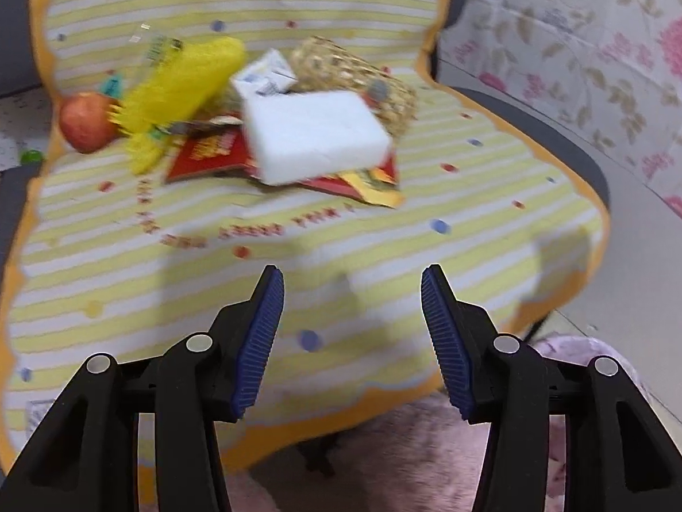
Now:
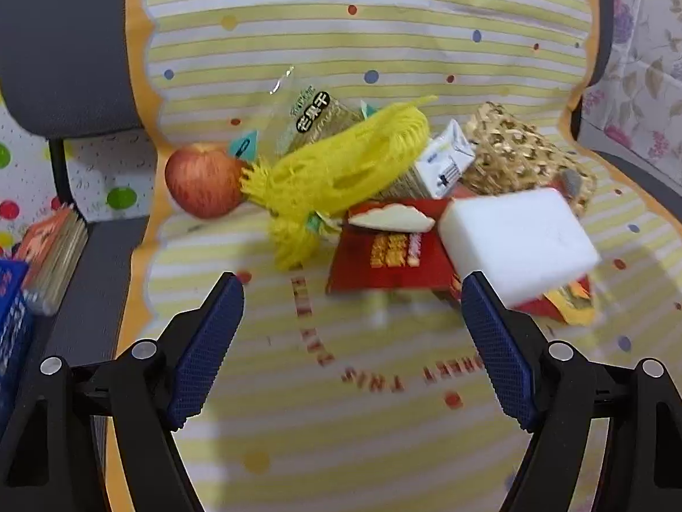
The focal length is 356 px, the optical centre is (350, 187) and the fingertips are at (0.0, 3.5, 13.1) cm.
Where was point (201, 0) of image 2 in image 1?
out of view
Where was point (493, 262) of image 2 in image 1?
[274, 140]
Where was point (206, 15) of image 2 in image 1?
out of view
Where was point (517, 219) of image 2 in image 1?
[306, 111]
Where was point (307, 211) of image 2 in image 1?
[148, 124]
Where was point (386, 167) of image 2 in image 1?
[201, 81]
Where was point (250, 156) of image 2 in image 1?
[118, 94]
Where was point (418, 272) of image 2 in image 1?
[224, 158]
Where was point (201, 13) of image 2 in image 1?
out of view
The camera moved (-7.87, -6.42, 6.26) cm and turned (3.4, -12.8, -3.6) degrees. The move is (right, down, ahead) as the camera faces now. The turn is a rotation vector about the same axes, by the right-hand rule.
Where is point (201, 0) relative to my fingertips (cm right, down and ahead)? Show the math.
In image 1: out of view, so can't triangulate
Depth: about 26.1 cm
Right of the camera: about -13.0 cm
Down from the camera: about -16.3 cm
Offset = (right, down, depth) - fingertips = (-13.0, -16.3, 26.1) - (0.0, 3.5, 13.1) = (-13.0, -19.8, 13.0) cm
Between the fingers? no
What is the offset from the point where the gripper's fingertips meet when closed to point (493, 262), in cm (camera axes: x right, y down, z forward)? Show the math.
In image 1: (274, 140)
Lens distortion: too large to triangulate
Depth: about 18.2 cm
Right of the camera: about 7.9 cm
Down from the camera: about 4.1 cm
Offset = (right, down, depth) - fingertips = (7.9, 4.1, 18.2) - (0.0, 3.5, 13.1) = (7.9, 0.6, 5.1) cm
Between the fingers? no
